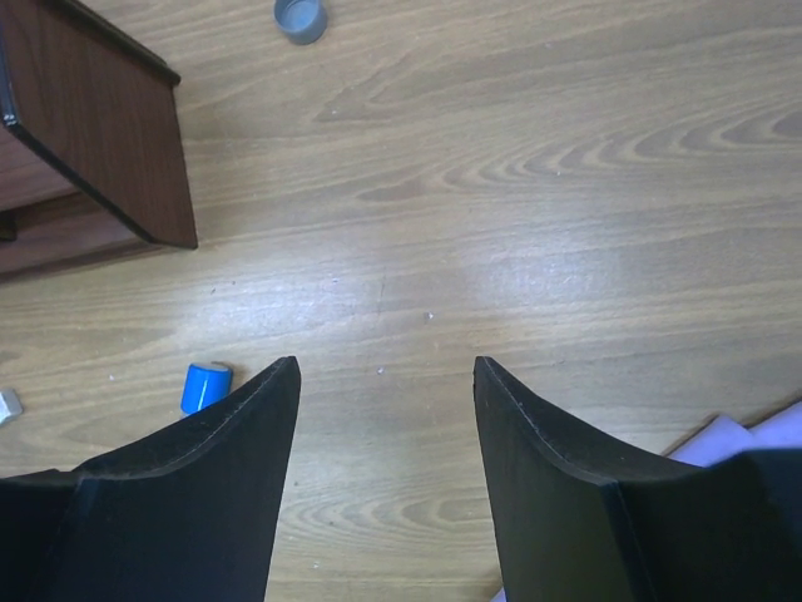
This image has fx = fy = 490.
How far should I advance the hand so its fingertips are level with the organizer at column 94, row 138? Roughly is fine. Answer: Roughly 6 in ahead of the tips.
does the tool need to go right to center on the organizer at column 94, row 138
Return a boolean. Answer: False
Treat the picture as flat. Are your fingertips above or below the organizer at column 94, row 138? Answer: The fingertips appear below the organizer at column 94, row 138 in the picture.
